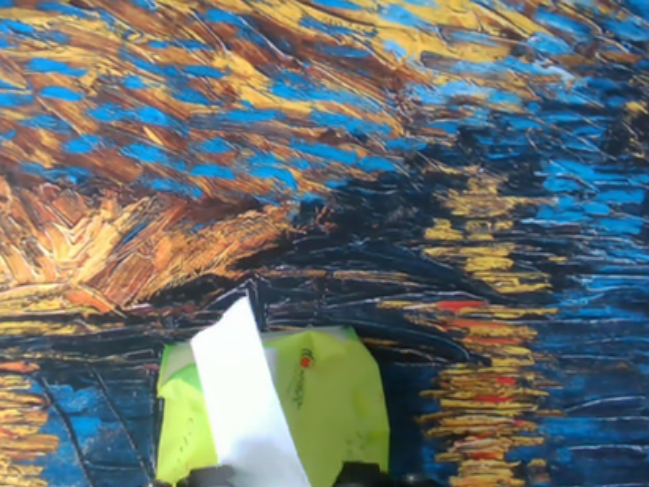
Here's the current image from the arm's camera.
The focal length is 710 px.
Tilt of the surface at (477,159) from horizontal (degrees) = 0°
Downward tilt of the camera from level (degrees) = 79°
